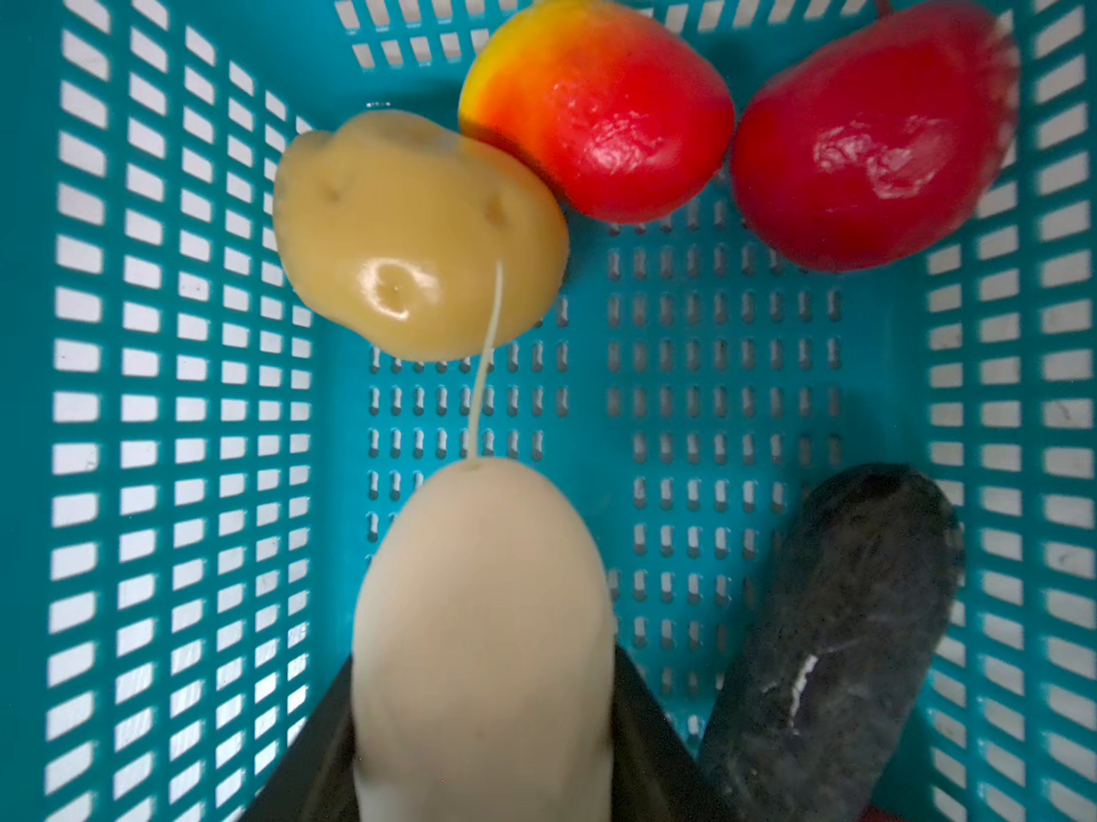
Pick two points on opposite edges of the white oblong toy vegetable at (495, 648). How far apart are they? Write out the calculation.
True span ≈ 4.4 cm
Edge pixels: (352, 646), (613, 650)
Apparent span = sqrt((613 - 352)^2 + (650 - 646)^2) = 261 px
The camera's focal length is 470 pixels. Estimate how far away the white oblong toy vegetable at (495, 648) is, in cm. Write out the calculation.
Distance from the camera = focal length * true span / apparent span = 470 * 4.4 / 261 = 7.9 cm
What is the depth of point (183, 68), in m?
0.13
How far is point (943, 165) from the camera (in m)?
0.11
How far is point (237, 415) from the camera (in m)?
0.14
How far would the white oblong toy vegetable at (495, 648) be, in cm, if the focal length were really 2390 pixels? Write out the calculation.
Distance from the camera = focal length * true span / apparent span = 2390 * 4.4 / 261 = 40.3 cm
